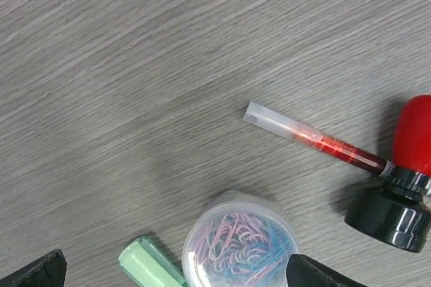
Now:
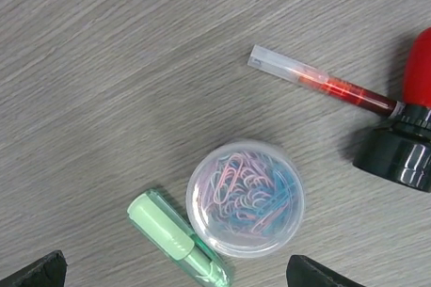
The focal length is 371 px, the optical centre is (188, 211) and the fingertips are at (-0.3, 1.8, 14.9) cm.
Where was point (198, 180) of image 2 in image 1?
[194, 236]
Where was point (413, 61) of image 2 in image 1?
[403, 127]
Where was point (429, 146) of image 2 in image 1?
[418, 210]
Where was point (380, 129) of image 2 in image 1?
[371, 189]
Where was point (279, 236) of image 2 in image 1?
out of view
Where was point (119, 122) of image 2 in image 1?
[111, 169]
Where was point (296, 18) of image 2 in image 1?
[291, 76]
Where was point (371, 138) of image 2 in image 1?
[362, 199]
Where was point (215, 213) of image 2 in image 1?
[210, 267]
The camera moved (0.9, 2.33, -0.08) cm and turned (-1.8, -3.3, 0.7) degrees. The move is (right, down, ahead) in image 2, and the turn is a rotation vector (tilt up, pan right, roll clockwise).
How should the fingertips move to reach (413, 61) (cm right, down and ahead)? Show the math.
In image 1: (403, 127)
Lens distortion: small
Without the rotation = (403, 127) rotated by (1.8, 3.3, -0.7) degrees = (433, 108)
Disparity in y = 108 - 61 = 47 px
Pixels from centre = 108 - 211 = -103 px
Depth = (focal length * move down - pixels from centre * move ahead) / disparity = (371 * 2.33 - (-103) * (-0.08)) / 47 = (864.43 - 8.24) / 47 = 856.19 / 47 = 18.2 cm
Right of the camera ~ 11.2 cm
Down from the camera ~ -7.5 cm
Offset = (right, down, depth) - fingertips = (11.2, -7.5, 18.2) - (-0.3, 1.8, 14.9) = (11.5, -9.3, 3.3) cm
Would the fingertips close on that exact spot? no
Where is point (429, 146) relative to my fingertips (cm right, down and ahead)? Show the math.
In image 1: (418, 210)
Lens distortion: small
Without the rotation = (418, 210) rotated by (1.8, 3.3, -0.7) degrees = (449, 195)
Disparity in y = 195 - 146 = 49 px
Pixels from centre = 195 - 211 = -16 px
Depth = (focal length * move down - pixels from centre * move ahead) / disparity = (371 * 2.33 - (-16) * (-0.08)) / 49 = (864.43 - 1.28) / 49 = 863.15 / 49 = 17.6 cm
Right of the camera ~ 11.6 cm
Down from the camera ~ -3.2 cm
Offset = (right, down, depth) - fingertips = (11.6, -3.2, 17.6) - (-0.3, 1.8, 14.9) = (11.9, -5.0, 2.7) cm
Would the fingertips close on that exact spot? no
